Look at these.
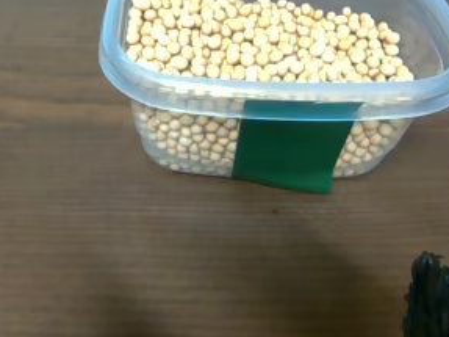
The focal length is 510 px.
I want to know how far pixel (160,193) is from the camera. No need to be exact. 25 cm.
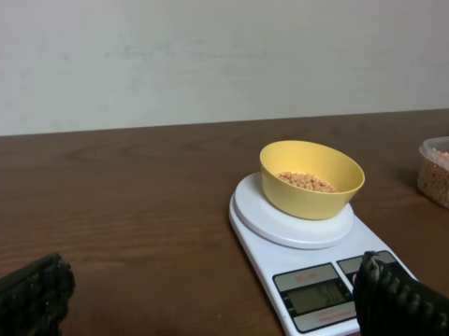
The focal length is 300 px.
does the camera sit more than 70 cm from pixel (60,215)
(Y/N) N.
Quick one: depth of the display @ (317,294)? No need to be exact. 28 cm.
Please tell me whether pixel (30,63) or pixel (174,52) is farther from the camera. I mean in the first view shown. Pixel (30,63).
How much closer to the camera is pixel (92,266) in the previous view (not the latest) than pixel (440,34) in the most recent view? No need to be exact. 54 cm.
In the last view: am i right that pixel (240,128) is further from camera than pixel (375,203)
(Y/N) Y.
